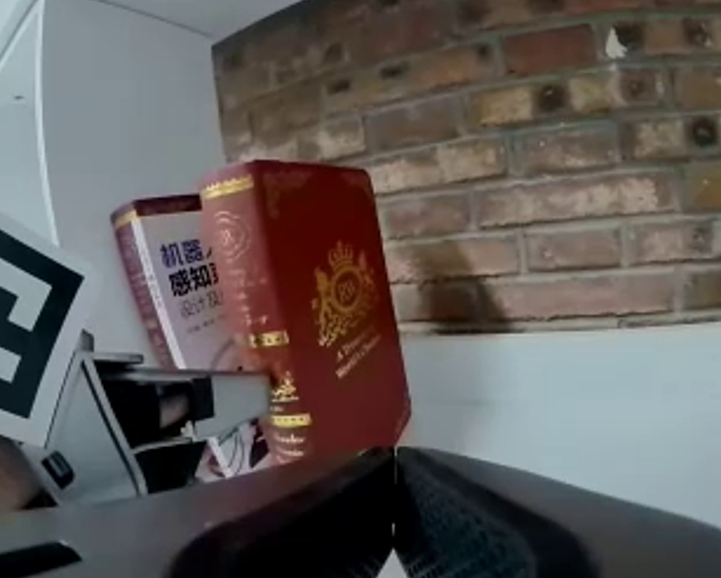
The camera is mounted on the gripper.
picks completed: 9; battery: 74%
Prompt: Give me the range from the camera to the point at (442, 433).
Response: Approx. 36.9 cm.

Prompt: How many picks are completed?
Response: 9 picks

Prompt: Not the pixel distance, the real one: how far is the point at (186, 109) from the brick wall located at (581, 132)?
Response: Approx. 46.5 cm.

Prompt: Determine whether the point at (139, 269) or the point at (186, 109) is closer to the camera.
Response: The point at (139, 269).

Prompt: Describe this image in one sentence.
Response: A gripper's dark jaws point toward an ornate red and gold book-like box, with another book-like item beside it, a black-and-white marker at the left, and a brick wall behind.

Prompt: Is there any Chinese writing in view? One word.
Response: Yes

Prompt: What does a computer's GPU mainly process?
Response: Graphics and parallel computations

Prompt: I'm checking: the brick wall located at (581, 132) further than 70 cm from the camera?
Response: No.

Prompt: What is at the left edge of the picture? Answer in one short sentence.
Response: It is a white panel with a black square marker pattern.

